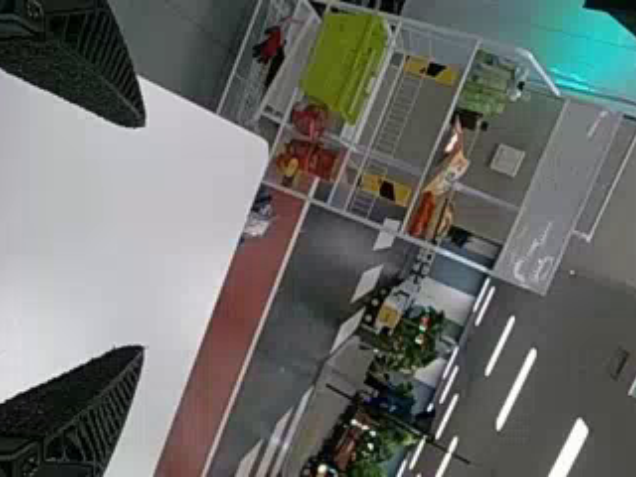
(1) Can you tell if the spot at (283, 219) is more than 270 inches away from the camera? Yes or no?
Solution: no
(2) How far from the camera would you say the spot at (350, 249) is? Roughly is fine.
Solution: 533 centimeters
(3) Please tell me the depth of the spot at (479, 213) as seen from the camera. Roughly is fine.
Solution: 210 centimeters
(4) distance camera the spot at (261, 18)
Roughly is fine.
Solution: 175 centimeters
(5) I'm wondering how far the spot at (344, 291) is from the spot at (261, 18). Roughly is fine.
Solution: 461 centimeters
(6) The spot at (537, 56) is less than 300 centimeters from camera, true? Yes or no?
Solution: yes
